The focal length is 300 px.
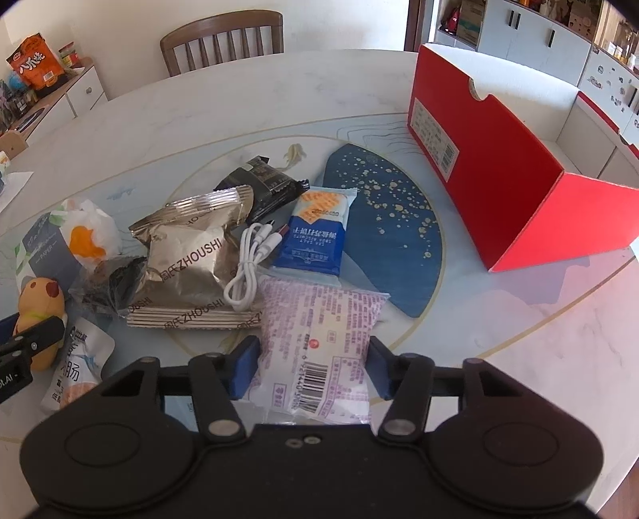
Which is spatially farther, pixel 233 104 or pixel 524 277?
pixel 233 104

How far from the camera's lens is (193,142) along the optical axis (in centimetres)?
30.6

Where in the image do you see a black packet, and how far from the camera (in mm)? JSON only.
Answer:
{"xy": [266, 184], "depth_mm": 217}

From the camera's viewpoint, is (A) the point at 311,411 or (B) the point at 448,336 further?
(B) the point at 448,336

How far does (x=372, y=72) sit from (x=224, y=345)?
1.530 feet

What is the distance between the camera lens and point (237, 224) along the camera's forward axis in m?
0.202

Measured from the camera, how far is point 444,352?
180mm

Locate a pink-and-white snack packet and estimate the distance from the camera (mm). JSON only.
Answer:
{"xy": [320, 331], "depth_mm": 131}

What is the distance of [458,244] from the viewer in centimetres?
22.3

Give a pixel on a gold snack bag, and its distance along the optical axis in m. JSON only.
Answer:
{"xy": [188, 256], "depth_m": 0.176}

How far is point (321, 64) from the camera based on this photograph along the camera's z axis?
42.2cm

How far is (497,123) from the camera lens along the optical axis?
159mm

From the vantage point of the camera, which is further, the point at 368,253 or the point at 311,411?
the point at 368,253

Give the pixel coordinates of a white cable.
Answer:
(250,272)

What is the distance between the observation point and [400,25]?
91.2 cm

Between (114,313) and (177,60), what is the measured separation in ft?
3.592

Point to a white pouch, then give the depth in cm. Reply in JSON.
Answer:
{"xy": [78, 367], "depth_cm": 15.8}

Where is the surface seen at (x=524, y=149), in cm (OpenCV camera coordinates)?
(13.3, -7.8, 14.0)

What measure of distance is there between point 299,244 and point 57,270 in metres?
0.207

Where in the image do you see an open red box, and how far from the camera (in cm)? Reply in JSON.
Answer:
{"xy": [515, 176], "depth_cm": 15.5}

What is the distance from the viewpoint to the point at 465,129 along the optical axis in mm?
199

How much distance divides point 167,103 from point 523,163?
474 millimetres

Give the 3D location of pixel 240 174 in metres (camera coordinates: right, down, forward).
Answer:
(-0.058, -0.080, 0.225)
